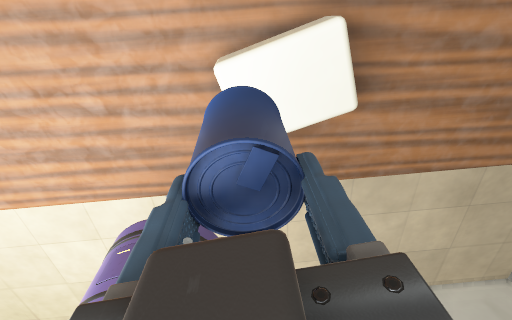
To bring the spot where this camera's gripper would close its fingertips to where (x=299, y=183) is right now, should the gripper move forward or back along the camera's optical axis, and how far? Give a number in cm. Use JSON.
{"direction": "back", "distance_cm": 2.3}

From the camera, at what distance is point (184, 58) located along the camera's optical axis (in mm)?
521

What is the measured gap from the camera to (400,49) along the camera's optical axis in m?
0.535

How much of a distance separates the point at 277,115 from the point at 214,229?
0.283 ft

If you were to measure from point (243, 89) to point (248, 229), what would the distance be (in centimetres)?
10.3

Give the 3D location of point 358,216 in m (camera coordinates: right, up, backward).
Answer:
(0.039, -0.022, -0.096)

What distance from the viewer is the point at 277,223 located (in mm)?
148

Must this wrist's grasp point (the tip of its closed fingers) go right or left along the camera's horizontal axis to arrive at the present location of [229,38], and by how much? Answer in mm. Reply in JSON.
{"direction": "left", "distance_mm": 48}

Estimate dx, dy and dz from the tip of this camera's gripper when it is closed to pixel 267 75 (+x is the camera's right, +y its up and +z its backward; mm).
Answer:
(27, 170, -303)

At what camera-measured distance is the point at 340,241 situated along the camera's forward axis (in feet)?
0.288

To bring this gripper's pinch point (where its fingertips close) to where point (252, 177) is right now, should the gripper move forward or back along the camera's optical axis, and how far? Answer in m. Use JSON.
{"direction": "back", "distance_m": 0.029}

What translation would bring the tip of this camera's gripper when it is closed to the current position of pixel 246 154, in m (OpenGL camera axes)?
(0.001, 0.017, 0.034)

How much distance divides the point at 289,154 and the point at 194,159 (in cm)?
4.6

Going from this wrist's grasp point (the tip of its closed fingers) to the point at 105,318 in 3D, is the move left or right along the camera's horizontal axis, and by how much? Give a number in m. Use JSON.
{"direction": "left", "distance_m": 0.035}

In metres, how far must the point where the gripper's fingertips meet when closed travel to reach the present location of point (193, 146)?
0.491

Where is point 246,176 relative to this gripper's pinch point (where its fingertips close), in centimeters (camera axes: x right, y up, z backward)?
(0.1, 0.6, 3.0)

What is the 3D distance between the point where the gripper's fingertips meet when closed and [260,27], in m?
0.443

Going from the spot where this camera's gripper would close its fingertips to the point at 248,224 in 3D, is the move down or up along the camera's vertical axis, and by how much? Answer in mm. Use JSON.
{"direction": "down", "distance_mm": 24}

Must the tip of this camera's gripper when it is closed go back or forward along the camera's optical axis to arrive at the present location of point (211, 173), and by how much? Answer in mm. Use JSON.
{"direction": "back", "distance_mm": 29}

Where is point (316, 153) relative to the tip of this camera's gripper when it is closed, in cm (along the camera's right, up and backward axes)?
(16.3, 3.1, -49.4)
